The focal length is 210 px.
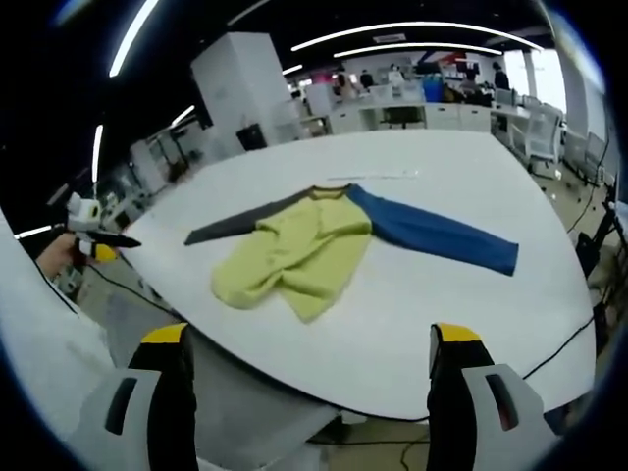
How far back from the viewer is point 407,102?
1814 mm

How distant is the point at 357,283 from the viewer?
33.2 centimetres

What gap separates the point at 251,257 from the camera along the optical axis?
0.46 m

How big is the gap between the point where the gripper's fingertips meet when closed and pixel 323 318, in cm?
18.6

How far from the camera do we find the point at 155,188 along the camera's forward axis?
463.5 cm

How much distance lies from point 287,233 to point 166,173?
20.688 ft

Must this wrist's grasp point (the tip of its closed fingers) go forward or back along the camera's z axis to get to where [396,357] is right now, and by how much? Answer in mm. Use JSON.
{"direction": "forward", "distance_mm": 90}

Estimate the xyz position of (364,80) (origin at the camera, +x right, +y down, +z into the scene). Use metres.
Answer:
(1.604, -4.605, 4.756)

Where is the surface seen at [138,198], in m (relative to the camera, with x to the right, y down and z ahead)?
(-4.705, -1.027, 4.203)

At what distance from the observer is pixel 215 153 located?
11.130 ft

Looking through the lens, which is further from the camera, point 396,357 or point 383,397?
point 396,357

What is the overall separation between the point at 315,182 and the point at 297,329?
1.673 ft

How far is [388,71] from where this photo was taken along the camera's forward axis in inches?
168.86

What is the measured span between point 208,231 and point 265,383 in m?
0.54

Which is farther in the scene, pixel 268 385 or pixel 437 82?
pixel 437 82

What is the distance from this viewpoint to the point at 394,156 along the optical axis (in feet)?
2.26

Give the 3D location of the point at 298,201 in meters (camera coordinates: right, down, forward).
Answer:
(-0.034, -0.100, 0.600)

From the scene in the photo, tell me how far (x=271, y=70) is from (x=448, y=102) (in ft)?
8.86

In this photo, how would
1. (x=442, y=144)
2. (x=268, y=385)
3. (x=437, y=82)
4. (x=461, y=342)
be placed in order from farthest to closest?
(x=437, y=82)
(x=442, y=144)
(x=268, y=385)
(x=461, y=342)

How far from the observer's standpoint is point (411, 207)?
43.4 centimetres

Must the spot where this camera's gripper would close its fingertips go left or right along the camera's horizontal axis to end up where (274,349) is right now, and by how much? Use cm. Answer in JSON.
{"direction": "left", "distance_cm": 6.6}

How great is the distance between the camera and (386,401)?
0.579 ft

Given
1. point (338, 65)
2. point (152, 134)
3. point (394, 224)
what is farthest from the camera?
point (338, 65)

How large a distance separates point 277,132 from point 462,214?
3.06 meters

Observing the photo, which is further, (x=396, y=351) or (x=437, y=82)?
(x=437, y=82)

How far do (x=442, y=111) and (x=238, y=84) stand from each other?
8.915ft

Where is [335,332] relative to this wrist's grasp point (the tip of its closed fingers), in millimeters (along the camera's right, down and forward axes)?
(24, 83, 149)
